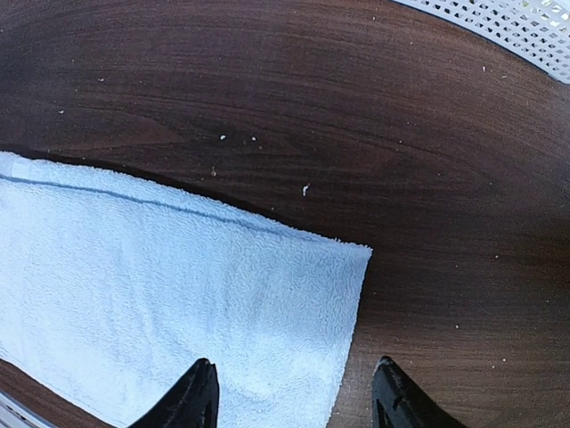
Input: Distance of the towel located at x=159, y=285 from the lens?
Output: The towel located at x=159, y=285 sits about 175 mm away.
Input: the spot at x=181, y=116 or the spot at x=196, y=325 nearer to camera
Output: Closer: the spot at x=196, y=325
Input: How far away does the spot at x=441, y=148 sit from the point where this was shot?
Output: Depth: 198 mm.
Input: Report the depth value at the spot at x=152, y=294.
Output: Somewhere near 174 mm.
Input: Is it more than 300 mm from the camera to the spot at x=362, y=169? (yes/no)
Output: No
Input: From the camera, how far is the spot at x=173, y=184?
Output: The depth is 196 mm.
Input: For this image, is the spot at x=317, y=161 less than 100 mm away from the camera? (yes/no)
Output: No
